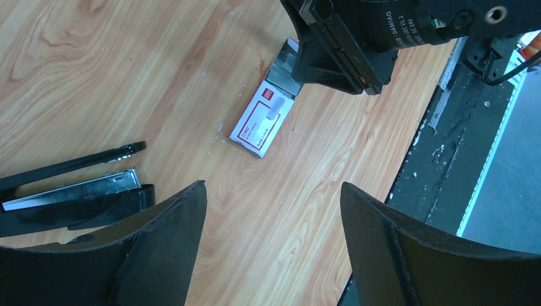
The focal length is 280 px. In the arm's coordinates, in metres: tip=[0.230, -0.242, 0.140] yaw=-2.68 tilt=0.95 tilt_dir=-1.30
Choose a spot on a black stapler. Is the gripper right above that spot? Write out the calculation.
Black stapler: at (92, 203)
Where the gripper would land: (238, 176)
Gap right in the image ≈ -0.120 m
Gap up in the image ≈ -0.021 m
Image right, in the arm's axes = (cos(yaw), sin(yaw)) = (cos(-2.68), sin(-2.68)) = (-0.895, -0.445)
Image up, in the arm's axes = (-sin(yaw), cos(yaw)) = (0.445, -0.895)
Move = gap right * image right + gap up * image up = -0.120 * (-0.895, -0.445) + (-0.021) * (0.445, -0.895) = (0.098, 0.072) m
New position = tip + move = (0.230, -0.242) + (0.098, 0.072) = (0.328, -0.170) m
Length of the move = sqrt(0.098^2 + 0.072^2) = 0.122 m
Lined up (within 0.02 m)? 0.122 >= 0.02, so no
